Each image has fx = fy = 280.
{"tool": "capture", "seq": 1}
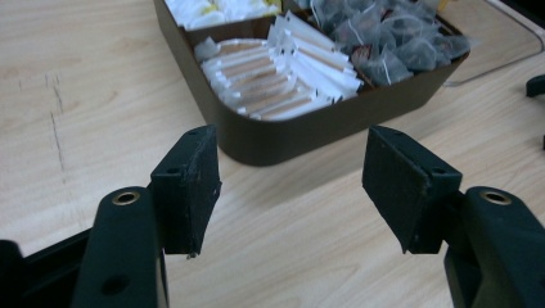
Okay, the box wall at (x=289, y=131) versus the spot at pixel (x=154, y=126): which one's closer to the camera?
box wall at (x=289, y=131)
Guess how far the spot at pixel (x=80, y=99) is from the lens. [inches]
9.9
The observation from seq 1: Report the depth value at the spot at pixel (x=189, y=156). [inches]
3.3
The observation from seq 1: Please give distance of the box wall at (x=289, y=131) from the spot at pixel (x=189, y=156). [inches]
4.9
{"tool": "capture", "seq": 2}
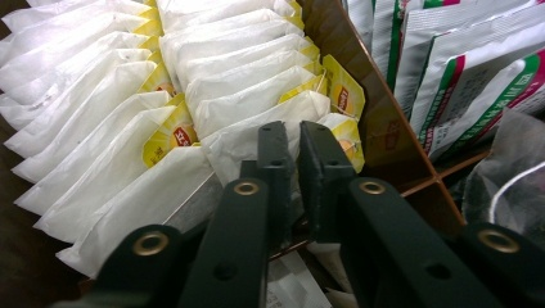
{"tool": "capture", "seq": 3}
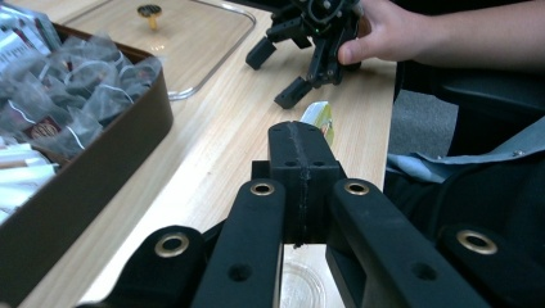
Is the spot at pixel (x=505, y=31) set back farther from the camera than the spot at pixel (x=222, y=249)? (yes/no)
yes
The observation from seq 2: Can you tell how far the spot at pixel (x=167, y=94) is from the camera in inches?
4.3
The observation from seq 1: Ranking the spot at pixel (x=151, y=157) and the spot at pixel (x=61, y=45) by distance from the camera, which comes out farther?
spot at pixel (x=61, y=45)
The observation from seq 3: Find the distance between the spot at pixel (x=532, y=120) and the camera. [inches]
12.8
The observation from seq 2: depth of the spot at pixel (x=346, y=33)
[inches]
4.2
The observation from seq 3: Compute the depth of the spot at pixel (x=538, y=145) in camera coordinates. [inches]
11.1
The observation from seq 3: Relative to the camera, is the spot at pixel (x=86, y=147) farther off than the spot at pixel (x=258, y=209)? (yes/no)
yes
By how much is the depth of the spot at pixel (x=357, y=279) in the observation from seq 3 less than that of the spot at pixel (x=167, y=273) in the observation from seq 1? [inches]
4.4
